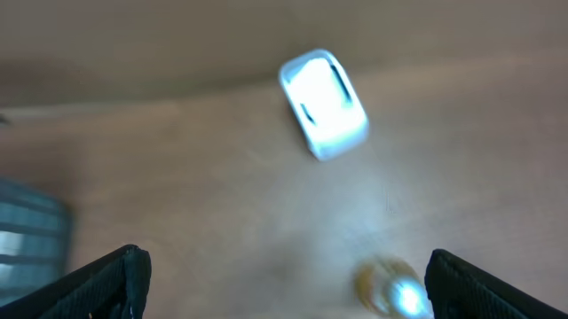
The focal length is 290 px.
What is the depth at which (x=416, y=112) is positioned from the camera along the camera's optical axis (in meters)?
0.48

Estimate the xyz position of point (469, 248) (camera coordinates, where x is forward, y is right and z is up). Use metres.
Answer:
(0.399, 0.257, -0.124)

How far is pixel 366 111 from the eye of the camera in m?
0.49

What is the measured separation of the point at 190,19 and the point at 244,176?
0.793 ft

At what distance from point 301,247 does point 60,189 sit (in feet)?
1.40

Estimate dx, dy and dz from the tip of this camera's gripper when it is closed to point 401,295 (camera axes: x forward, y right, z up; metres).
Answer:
(0.251, 0.142, -0.130)

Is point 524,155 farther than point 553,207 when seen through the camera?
Yes

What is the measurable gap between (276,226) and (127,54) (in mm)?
353

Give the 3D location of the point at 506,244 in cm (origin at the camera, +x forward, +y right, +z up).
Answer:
(39.6, 30.7, -11.7)

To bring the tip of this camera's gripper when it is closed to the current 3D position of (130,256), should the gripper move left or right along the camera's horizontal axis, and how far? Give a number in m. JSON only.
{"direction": "left", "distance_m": 0.046}

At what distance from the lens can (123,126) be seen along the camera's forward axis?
53.0 centimetres

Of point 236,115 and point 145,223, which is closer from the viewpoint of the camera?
point 145,223

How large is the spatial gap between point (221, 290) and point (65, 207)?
30.8 centimetres

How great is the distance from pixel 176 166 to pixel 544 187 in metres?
0.57

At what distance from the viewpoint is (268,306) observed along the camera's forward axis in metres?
0.40

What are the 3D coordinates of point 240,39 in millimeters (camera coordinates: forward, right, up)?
(431, -67, 181)

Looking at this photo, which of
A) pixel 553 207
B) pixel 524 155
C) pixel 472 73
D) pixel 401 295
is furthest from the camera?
pixel 472 73

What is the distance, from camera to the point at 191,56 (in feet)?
1.50

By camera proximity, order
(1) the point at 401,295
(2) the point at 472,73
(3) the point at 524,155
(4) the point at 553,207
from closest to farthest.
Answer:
(1) the point at 401,295 < (4) the point at 553,207 < (3) the point at 524,155 < (2) the point at 472,73

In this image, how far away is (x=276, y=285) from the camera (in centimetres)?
40.8

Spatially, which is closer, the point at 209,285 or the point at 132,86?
the point at 209,285

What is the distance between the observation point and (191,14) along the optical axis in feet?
1.26

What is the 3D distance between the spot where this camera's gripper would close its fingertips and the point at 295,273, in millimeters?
341

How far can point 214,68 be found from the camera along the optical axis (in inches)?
19.22

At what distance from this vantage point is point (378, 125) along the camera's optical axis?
0.48 meters

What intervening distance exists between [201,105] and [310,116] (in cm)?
22.3

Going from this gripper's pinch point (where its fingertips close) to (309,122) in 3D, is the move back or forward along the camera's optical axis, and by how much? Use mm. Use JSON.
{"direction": "forward", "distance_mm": 320}
